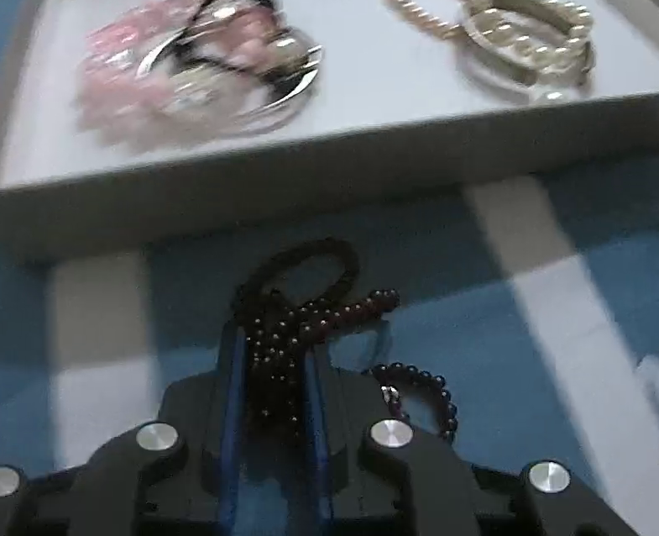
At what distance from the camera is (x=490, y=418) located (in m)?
0.12

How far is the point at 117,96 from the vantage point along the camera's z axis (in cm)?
16.5

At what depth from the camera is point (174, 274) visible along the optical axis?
14.0 cm

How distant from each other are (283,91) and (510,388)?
0.409ft

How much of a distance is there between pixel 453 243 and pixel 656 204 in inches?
3.57

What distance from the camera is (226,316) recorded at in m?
0.14

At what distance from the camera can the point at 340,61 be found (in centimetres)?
19.6

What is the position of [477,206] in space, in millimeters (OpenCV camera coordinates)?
(47, -19, 159)

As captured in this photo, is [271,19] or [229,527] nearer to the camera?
[229,527]

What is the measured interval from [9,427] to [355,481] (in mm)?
93

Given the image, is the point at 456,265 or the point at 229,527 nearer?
the point at 229,527

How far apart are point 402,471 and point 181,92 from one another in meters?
0.14

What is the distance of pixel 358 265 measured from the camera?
14.5 cm

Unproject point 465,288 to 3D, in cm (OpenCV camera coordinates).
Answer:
(3.9, 0.6, 14.4)

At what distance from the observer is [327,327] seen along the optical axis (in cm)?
13.2

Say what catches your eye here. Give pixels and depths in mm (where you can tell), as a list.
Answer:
- dark red bead necklace [300, 302]
- grey tray [357, 184]: 144 mm

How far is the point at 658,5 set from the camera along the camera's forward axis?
223mm

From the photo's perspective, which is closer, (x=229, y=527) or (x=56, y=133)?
(x=229, y=527)
